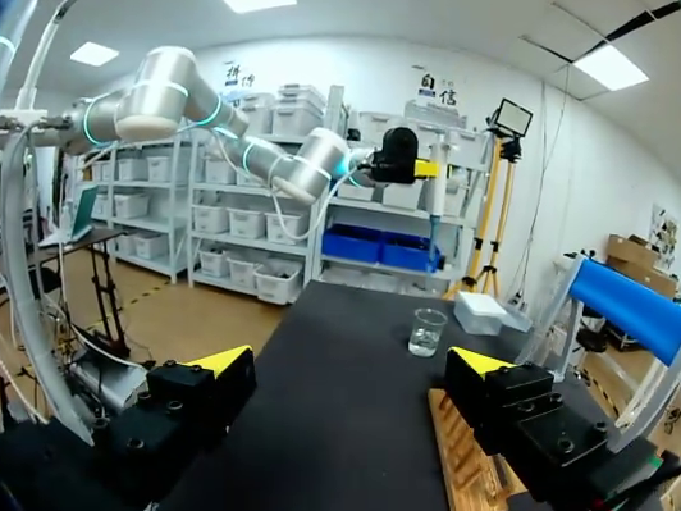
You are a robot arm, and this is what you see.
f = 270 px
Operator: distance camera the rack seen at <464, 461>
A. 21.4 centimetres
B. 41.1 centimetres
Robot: A
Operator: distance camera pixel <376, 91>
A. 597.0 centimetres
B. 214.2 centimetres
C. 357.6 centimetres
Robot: B
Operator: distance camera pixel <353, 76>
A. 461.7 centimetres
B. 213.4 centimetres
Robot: B
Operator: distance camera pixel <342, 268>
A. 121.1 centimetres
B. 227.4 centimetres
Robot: B
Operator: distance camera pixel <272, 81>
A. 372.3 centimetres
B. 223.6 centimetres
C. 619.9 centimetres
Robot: B
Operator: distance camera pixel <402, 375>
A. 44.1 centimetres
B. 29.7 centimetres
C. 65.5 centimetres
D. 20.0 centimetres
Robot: A
